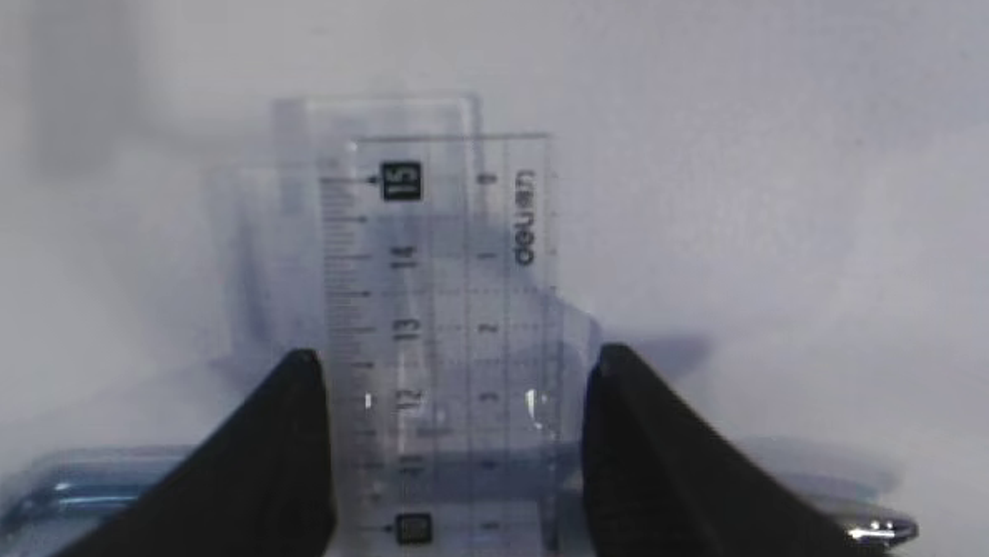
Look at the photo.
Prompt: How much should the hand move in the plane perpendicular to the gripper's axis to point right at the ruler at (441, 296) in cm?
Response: Move 0.2 centimetres left and 1.6 centimetres up.

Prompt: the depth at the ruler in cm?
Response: 10.9 centimetres from the camera.

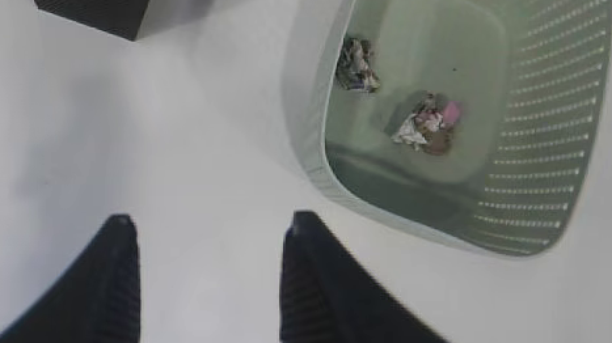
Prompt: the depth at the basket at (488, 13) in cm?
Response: 47.5 centimetres from the camera.

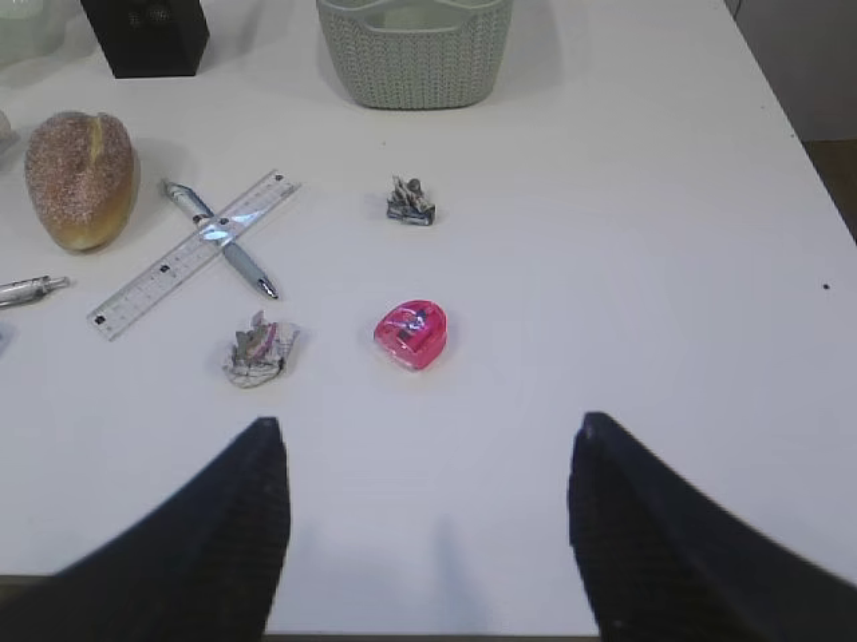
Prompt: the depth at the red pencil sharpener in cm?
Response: 38.1 centimetres from the camera.

